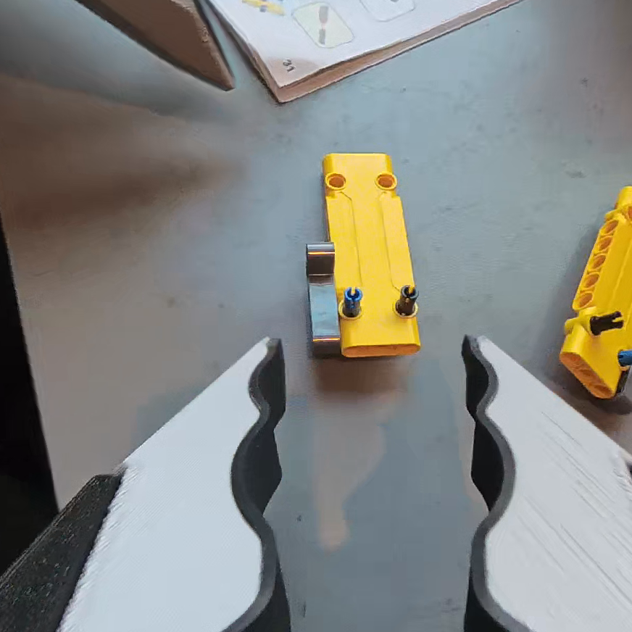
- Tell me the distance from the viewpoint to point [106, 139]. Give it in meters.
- Depth: 0.212 m.
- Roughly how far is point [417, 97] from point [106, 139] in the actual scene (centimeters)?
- roughly 10.9 cm
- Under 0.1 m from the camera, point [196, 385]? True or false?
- false
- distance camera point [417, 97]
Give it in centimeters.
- Depth: 22.5 cm.
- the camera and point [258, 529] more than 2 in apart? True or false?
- true
